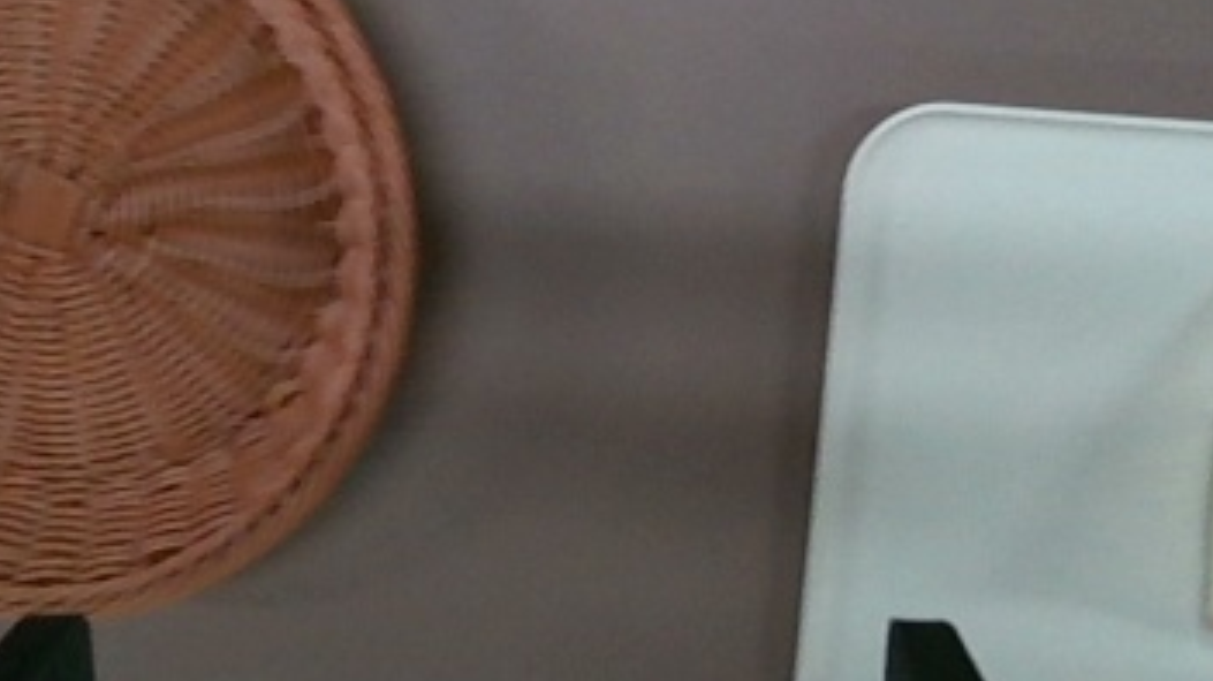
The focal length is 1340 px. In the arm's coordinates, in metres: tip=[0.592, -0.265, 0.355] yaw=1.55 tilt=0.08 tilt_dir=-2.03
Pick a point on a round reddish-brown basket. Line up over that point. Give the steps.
Round reddish-brown basket: at (19, 195)
Going straight down, the gripper lands at: (629, 220)
Gap right in the picture ≈ -0.233 m
Gap up in the picture ≈ 0.012 m
Picture right, in the arm's axes = (cos(yaw), sin(yaw)) = (cos(1.55), sin(1.55)) = (0.021, 1.000)
Picture up, in the arm's axes = (-sin(yaw), cos(yaw)) = (-1.000, 0.021)
Move = gap right × picture right + gap up × picture up = -0.233 × (0.021, 1.000) + 0.012 × (-1.000, 0.021) = (-0.017, -0.233) m
Goal = tip + move = (0.592, -0.265) + (-0.017, -0.233) = (0.575, -0.498) m
Distance to move = √((-0.017)² + (-0.233)²) = 0.234 m
Already lined up (within 0.02 m)? 0.234 ≥ 0.02, so no
